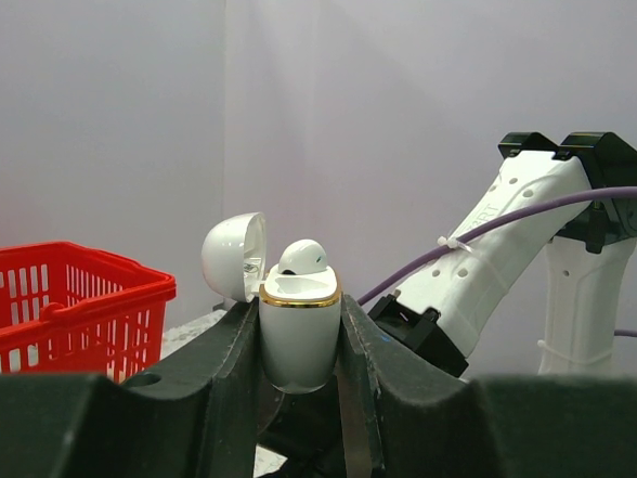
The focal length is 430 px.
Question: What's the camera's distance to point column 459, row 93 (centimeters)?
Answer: About 76.1 cm

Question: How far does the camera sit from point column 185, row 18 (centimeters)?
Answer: About 87.9 cm

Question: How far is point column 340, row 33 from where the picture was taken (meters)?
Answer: About 0.847 m

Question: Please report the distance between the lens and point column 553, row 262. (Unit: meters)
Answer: About 0.427 m

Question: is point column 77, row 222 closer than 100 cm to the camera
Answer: Yes

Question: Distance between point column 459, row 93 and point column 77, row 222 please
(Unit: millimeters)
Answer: About 719 mm

